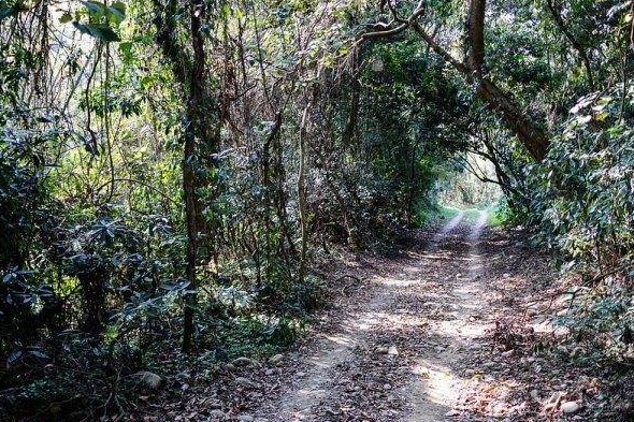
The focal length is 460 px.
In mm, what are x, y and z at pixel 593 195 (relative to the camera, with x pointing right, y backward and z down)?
(3201, -5375, -174)

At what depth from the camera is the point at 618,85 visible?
199 inches

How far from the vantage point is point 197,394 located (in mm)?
4378

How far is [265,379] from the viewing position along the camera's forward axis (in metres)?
4.93

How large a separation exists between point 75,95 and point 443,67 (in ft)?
32.4

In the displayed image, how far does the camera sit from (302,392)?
4627mm

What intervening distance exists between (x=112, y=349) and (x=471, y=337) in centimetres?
429

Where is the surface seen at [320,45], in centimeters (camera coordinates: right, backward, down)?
(6, -758, -271)

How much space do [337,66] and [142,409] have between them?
23.7 ft

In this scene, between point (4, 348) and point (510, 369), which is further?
point (510, 369)

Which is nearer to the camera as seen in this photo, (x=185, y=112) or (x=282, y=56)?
(x=185, y=112)

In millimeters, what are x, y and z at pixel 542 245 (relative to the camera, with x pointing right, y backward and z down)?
(5288, -10912, 807)

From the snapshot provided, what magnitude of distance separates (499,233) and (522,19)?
841 centimetres

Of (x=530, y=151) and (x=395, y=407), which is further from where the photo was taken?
(x=530, y=151)

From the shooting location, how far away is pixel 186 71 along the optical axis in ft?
16.3

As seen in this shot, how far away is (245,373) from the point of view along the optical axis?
16.4 ft

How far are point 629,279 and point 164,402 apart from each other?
15.7ft

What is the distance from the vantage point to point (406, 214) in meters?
18.1

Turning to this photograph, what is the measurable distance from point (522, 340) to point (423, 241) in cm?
1131

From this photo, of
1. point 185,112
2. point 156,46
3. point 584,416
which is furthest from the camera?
point 156,46

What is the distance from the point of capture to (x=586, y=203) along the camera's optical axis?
5.45 metres

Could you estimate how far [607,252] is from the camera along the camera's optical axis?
5.49 metres

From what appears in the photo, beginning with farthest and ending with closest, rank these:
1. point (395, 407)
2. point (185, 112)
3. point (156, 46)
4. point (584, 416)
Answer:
point (156, 46), point (185, 112), point (395, 407), point (584, 416)
